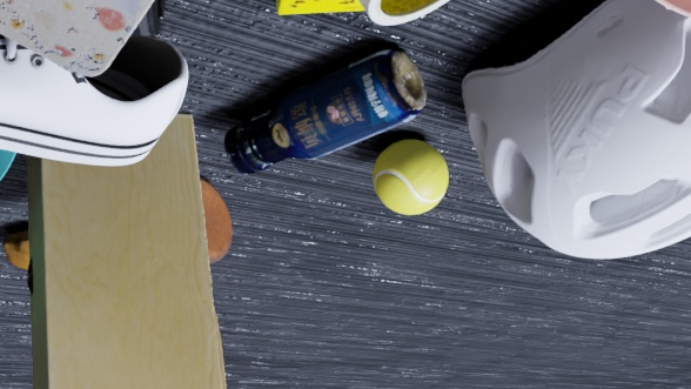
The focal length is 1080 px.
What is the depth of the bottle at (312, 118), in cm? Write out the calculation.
Edge pixels: (231, 163), (421, 74)
Actual size: about 15.8 cm
Size in the image = sqrt((421 - 231)^2 + (163 - 74)^2) = 210 px
Distance from the camera = focal length * actual size / size in the image = 1080 * 15.8 / 210 = 81.3 cm
